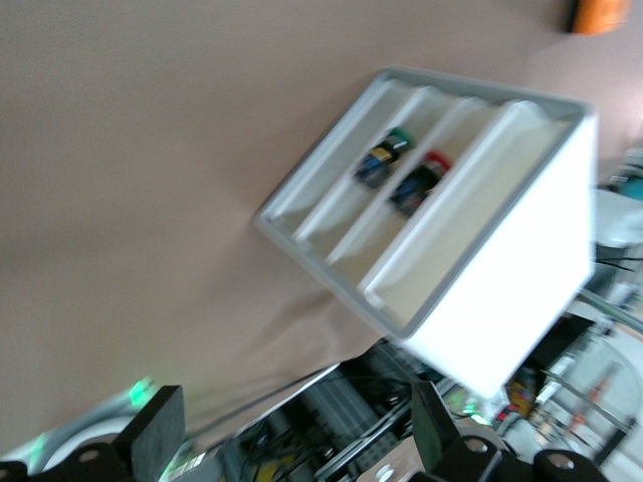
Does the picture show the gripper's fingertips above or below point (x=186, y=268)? Below.
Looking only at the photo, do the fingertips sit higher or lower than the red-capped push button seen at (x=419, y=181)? Lower.
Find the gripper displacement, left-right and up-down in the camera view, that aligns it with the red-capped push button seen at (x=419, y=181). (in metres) 0.114 m right, 0.109 m up.
